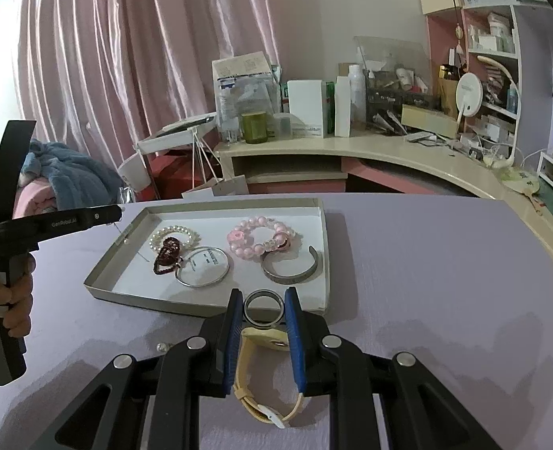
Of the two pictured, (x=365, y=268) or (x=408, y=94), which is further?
(x=408, y=94)

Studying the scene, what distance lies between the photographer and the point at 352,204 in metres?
0.378

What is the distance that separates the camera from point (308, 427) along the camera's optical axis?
5.31 inches

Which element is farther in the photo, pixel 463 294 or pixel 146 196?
pixel 146 196

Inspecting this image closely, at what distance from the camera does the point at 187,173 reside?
756 mm

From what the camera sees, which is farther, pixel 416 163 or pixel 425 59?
pixel 425 59

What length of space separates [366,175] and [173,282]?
59.6cm

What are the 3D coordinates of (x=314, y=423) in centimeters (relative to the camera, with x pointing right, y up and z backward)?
(3.1, -14.7, -13.8)

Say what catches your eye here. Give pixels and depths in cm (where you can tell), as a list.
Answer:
- dark red bracelet [167, 256]
- grey cuff [292, 270]: 27.3 cm
- shallow grey tray [118, 290]
- pearl bracelet [175, 234]
- yellow watch [265, 374]: 17.7 cm
- silver bangle [205, 271]

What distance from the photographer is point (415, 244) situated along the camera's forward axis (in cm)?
28.7

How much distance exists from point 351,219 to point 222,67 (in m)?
0.732

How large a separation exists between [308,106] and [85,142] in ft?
4.011

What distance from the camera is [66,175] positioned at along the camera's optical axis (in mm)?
776

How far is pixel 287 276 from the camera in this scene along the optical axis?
0.257 metres

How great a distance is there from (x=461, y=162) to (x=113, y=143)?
146.3 centimetres

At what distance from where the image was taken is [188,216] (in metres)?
0.380

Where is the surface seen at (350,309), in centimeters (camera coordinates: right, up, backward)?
(7.3, -8.2, -22.3)

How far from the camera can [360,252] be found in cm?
28.8
